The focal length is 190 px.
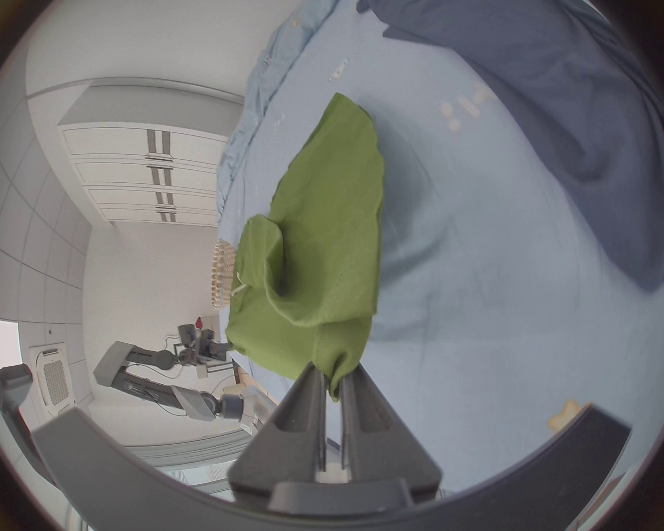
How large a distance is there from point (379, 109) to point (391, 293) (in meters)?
0.195

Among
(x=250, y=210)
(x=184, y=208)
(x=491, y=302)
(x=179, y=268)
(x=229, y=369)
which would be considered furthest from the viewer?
(x=229, y=369)

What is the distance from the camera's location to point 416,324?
13.8 cm

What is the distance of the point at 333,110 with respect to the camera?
190 millimetres

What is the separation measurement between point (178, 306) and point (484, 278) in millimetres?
3577

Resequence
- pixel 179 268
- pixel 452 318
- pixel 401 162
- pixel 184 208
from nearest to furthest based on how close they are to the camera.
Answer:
pixel 452 318
pixel 401 162
pixel 184 208
pixel 179 268

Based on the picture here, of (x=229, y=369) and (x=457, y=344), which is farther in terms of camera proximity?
(x=229, y=369)

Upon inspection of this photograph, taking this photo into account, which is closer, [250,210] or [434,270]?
[434,270]

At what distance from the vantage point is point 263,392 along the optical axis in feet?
1.528

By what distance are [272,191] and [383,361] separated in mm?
385

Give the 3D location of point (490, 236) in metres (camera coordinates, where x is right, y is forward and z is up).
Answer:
(0.103, 0.098, 0.019)

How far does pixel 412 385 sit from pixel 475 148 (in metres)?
0.192

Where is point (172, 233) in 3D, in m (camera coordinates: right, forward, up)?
(-2.326, 2.171, 0.472)

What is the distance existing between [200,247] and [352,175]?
120.22 inches

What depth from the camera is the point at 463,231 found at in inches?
4.42

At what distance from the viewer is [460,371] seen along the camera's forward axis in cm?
10.7

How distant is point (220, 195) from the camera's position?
1.013 metres

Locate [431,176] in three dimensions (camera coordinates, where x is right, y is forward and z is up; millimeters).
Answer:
(79, 128, 70)

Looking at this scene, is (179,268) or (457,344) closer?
(457,344)

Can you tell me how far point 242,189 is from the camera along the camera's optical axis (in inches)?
25.71

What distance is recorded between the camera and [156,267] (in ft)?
7.081

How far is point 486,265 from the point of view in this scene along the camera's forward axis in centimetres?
10.0

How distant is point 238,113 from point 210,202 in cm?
100.9
